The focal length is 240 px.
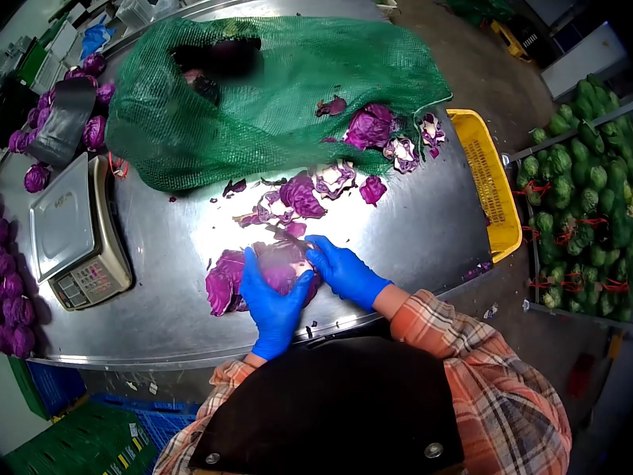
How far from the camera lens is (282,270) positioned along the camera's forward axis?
361 mm

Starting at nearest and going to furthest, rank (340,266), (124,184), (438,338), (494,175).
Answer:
(438,338) < (340,266) < (124,184) < (494,175)

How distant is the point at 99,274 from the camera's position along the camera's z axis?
0.375m

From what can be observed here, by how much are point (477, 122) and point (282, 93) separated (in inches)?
32.41

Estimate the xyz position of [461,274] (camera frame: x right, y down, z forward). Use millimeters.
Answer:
(344, 87, 498)

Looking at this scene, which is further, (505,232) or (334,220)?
(505,232)

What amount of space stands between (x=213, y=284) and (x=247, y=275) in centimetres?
13.3

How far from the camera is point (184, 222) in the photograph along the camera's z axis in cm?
46.2

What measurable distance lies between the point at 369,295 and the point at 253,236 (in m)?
0.255

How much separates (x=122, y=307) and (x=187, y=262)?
0.756 ft

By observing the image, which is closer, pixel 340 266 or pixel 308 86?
pixel 340 266

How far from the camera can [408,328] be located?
310mm

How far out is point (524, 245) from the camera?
1190mm

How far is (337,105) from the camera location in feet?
1.593

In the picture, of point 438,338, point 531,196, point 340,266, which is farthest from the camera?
point 531,196

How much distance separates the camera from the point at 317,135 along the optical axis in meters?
0.465

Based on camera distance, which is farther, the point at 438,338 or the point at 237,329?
the point at 237,329

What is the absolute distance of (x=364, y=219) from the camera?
48.7 cm

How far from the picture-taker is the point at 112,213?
0.417 meters

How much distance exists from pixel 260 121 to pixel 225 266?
11.56 inches

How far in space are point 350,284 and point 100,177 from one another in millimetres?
578

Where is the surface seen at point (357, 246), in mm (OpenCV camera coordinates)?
(83, 17, 486)

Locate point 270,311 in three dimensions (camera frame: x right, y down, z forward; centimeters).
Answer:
(-6.6, 10.8, 34.0)
